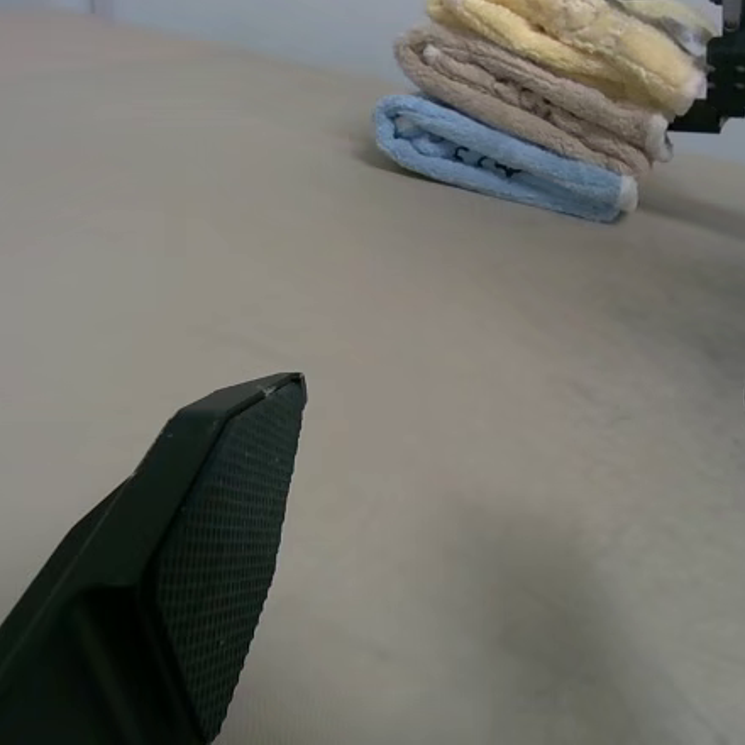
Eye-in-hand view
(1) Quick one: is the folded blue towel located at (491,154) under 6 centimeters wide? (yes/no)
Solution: Yes
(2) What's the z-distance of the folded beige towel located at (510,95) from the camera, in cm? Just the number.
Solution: 34.2
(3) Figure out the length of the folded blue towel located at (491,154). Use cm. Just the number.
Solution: 14.4
